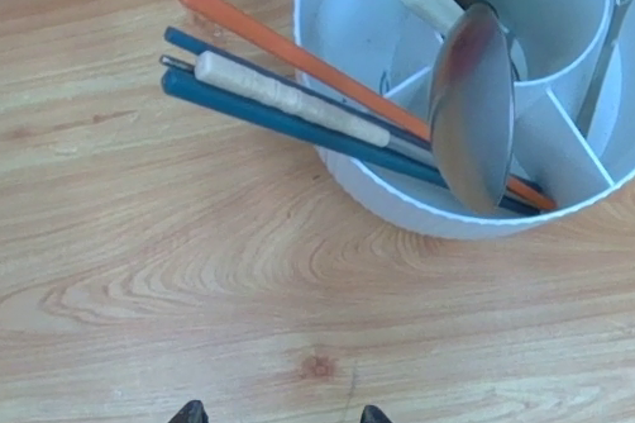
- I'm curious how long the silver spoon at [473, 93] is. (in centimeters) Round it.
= 5
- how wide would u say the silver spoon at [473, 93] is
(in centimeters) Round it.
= 2
